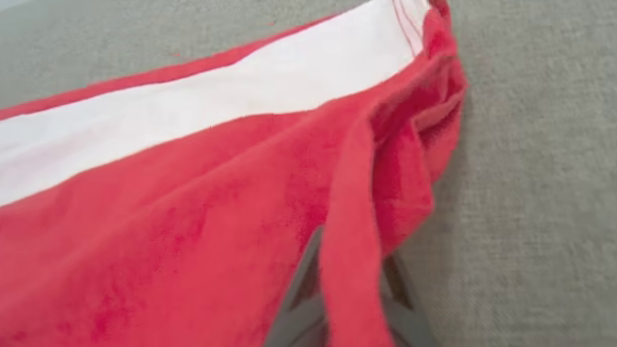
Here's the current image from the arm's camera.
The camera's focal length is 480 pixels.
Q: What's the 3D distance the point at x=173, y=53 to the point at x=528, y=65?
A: 16.5 centimetres.
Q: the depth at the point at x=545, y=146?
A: 13.0 centimetres.
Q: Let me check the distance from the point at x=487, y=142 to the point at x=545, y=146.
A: 1.7 centimetres.
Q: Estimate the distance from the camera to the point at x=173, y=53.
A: 24.4 centimetres.
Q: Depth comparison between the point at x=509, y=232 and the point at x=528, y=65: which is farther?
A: The point at x=528, y=65.
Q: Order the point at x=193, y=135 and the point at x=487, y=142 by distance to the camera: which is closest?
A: The point at x=487, y=142.
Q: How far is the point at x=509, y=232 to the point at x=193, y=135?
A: 11.4 centimetres.
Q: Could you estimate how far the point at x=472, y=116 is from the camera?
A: 14.7 centimetres.
